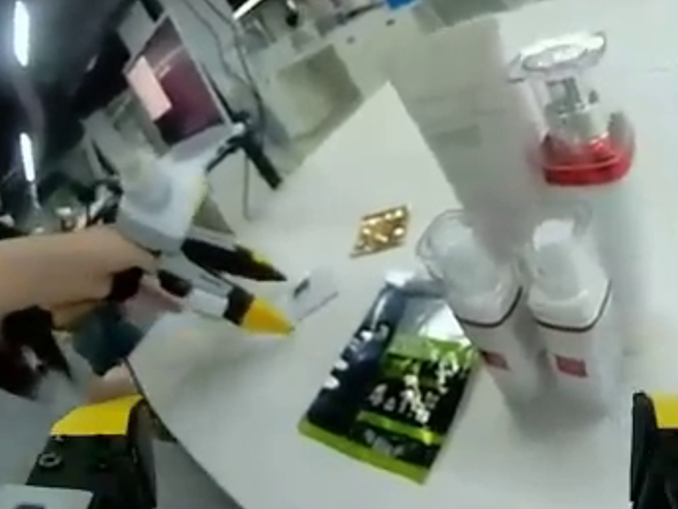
(1) Which one is deeper in the image, pixel column 352, row 158 or pixel column 419, row 77?
Solution: pixel column 352, row 158
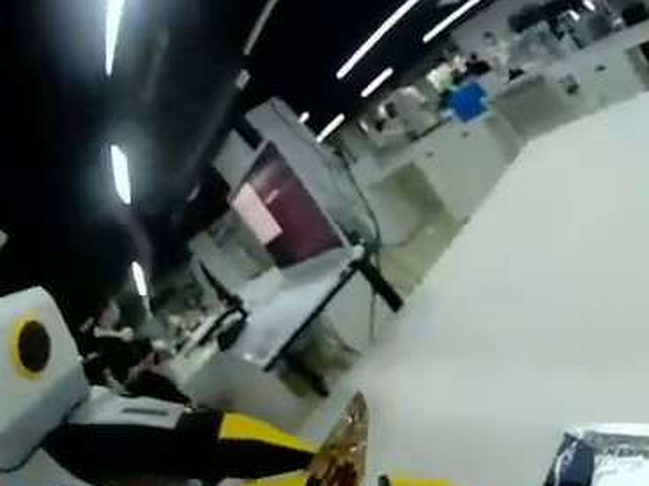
(2) Which one is deeper in the image, pixel column 262, row 27 or pixel column 320, row 414?
Solution: pixel column 262, row 27
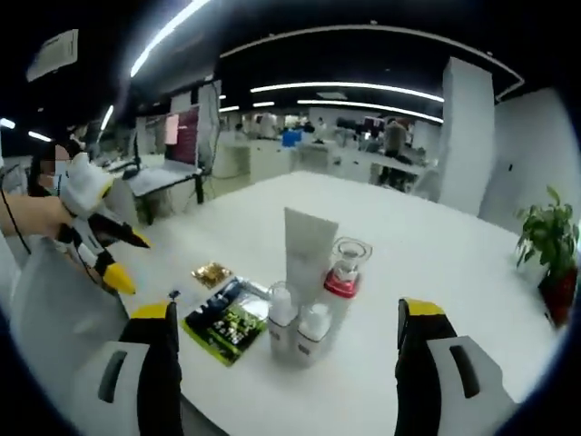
(3) Which one is deeper in the image, pixel column 389, row 274 or pixel column 366, row 212?
Solution: pixel column 366, row 212
